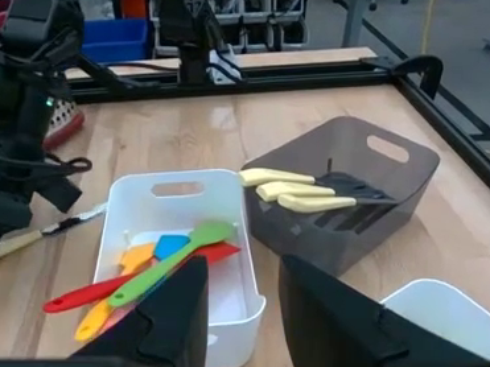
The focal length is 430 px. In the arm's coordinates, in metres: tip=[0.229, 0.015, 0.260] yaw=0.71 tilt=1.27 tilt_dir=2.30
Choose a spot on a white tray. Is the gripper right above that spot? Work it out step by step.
White tray: pixel (173, 197)
Where the gripper would land: below the picture
Offset right in the picture ≈ -0.056 m
Offset up in the picture ≈ 0.297 m
Picture right, in the arm's axes = (cos(yaw), sin(yaw)) = (cos(0.71), sin(0.71)) = (0.758, 0.652)
Picture up, in the arm's axes = (-sin(yaw), cos(yaw)) = (-0.652, 0.758)
Move = offset right × picture right + offset up × picture up = -0.056 × (0.758, 0.652) + 0.297 × (-0.652, 0.758) = (-0.236, 0.189) m
Goal = tip + move = (0.229, 0.015) + (-0.236, 0.189) = (-0.007, 0.204) m
Distance to move = √((-0.236)² + 0.189²) = 0.302 m
Lined up (within 0.02 m)? 0.302 ≥ 0.02, so no
